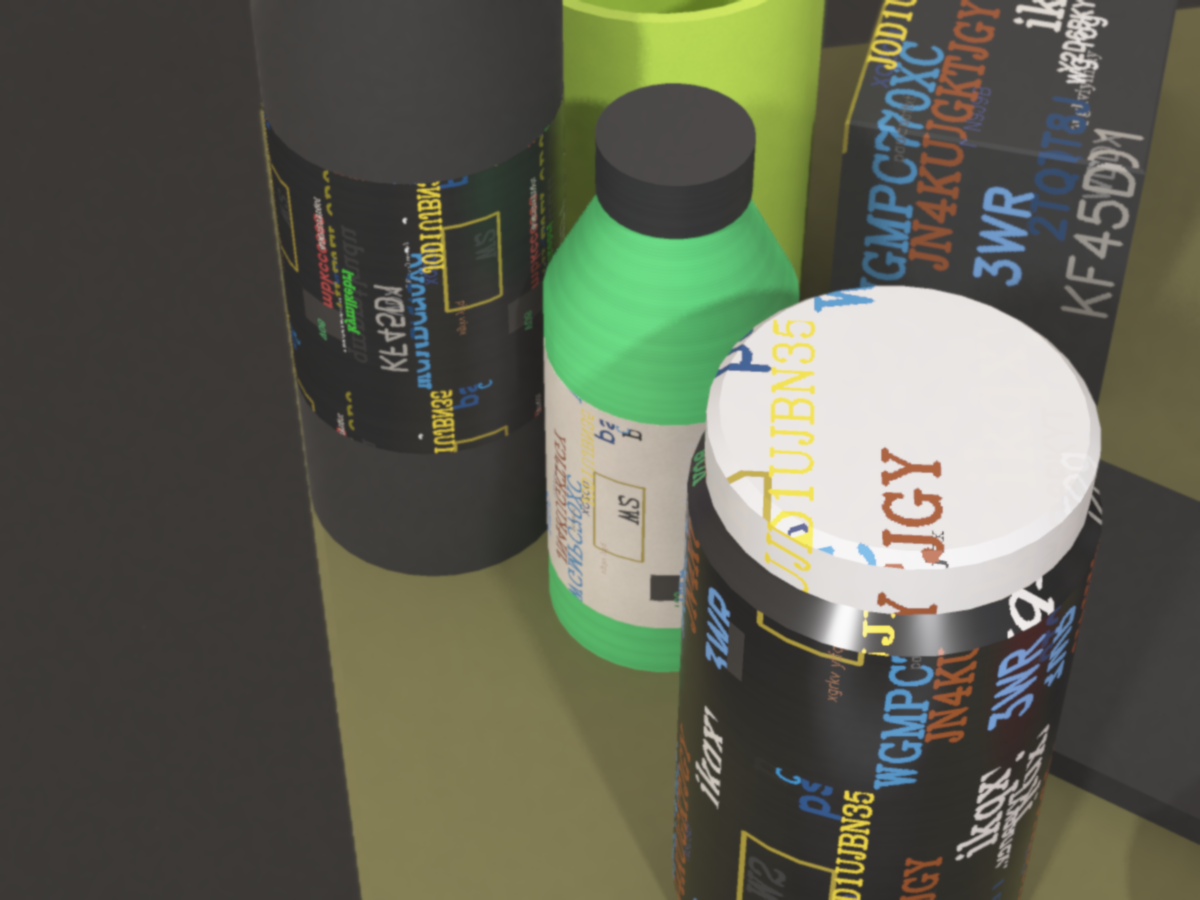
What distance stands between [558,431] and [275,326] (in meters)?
1.44

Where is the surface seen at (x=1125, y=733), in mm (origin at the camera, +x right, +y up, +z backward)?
(109, -59, -523)

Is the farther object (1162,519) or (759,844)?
(1162,519)

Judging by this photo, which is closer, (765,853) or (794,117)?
(765,853)

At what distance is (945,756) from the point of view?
42.0 centimetres

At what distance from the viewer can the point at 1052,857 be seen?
20.12 inches

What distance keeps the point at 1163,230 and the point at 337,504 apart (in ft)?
0.75

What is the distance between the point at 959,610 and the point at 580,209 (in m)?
0.20

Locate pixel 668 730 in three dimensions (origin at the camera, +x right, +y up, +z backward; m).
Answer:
(0.015, -0.060, -0.533)

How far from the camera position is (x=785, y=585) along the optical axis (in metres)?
0.40

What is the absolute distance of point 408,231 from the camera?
488mm

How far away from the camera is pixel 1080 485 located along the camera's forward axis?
0.40m

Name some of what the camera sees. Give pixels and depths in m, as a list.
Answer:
- jar [879, 601]: 0.394 m

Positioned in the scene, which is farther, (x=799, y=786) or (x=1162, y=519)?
(x=1162, y=519)

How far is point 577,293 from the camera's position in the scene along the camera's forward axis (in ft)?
1.58

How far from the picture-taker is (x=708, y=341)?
477mm

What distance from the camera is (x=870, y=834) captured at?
43.5cm

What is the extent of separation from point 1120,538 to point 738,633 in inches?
6.82
